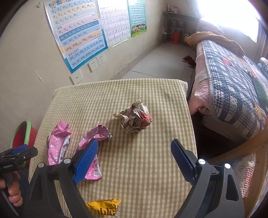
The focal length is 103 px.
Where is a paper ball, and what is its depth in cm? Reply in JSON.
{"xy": [136, 119], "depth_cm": 21.0}
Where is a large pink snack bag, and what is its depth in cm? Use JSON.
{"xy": [58, 142], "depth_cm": 20.4}
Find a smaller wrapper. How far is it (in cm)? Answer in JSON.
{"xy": [95, 135], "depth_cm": 21.0}
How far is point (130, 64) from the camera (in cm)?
114.0
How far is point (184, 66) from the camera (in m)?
1.150
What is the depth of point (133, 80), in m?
0.354
